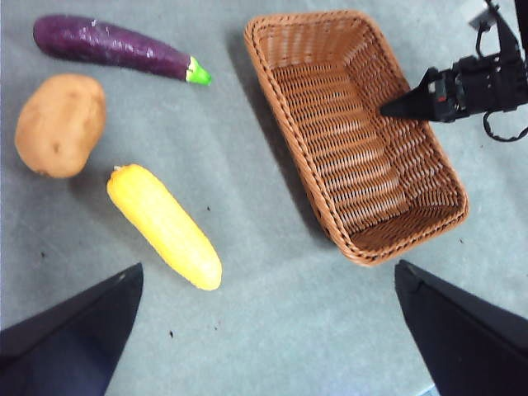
1. Distance from camera: which is greater, the basket or the potato?
The basket
2. gripper aperture needed for the eggplant?
3.7 cm
3. Give the true size of the potato along its longest axis.
9.1 cm
